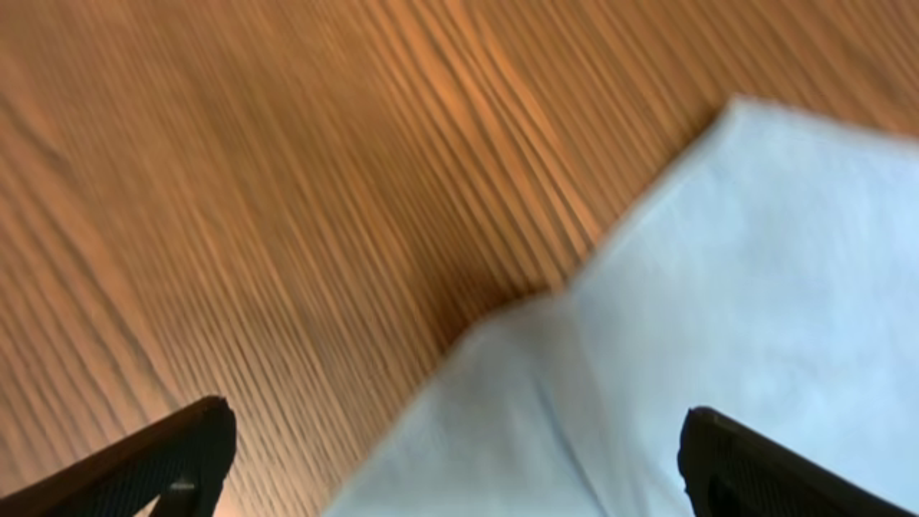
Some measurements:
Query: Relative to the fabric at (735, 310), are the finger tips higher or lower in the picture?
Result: Lower.
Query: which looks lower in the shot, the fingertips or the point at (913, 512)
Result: The point at (913, 512).
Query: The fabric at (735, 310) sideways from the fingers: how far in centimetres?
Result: 9.9 cm to the right.
